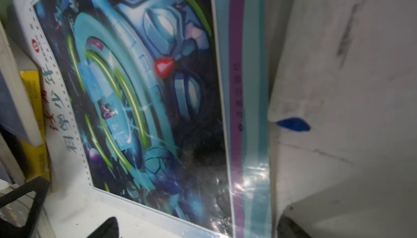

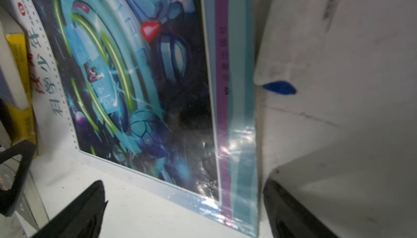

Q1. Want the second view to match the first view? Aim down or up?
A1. up

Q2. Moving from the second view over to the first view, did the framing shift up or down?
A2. up

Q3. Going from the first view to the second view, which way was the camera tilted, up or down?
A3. down

